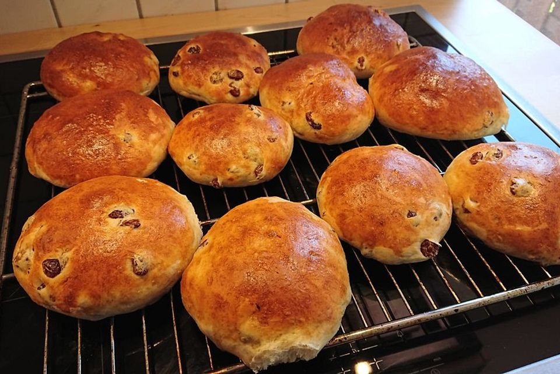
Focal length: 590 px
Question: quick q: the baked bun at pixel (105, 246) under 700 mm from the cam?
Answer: Yes.

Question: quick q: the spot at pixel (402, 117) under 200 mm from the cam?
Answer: No.

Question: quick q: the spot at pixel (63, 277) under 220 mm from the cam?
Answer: No.

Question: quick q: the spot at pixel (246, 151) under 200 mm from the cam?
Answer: No.

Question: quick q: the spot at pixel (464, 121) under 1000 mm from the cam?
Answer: Yes.

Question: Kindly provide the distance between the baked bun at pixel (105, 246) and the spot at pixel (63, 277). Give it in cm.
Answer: 2.9

